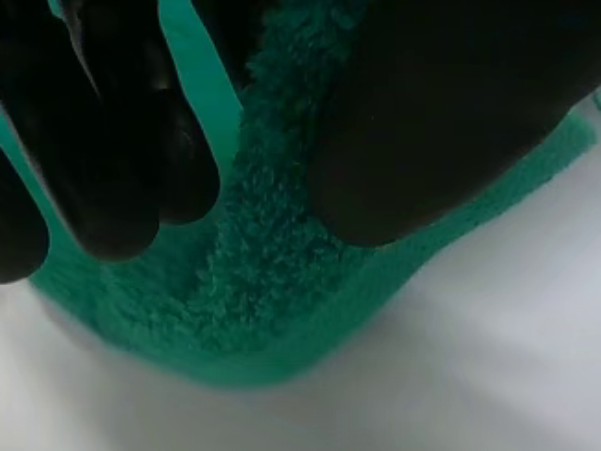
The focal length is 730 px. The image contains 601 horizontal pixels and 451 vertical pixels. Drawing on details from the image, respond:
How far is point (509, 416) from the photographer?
197 mm

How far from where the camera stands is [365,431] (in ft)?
0.669

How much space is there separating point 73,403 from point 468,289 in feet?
0.428

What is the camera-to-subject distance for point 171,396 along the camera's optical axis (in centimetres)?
22.3

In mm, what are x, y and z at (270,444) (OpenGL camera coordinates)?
(-9, -63, -208)

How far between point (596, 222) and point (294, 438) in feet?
0.344

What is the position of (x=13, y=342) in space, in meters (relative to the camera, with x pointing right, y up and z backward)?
(-0.104, -0.043, -0.251)

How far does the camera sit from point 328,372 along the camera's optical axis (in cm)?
21.4

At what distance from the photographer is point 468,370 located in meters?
0.204

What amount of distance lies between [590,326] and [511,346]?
2.1cm

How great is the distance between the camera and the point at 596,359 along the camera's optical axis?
0.653 ft

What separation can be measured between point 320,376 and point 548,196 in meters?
0.084

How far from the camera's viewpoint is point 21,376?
0.798ft

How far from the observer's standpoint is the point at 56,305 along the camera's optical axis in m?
0.252

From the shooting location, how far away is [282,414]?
0.211 metres

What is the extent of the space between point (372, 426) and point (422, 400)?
0.050 feet

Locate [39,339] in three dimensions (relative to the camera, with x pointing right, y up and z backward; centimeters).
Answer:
(-9.3, -4.1, -24.8)
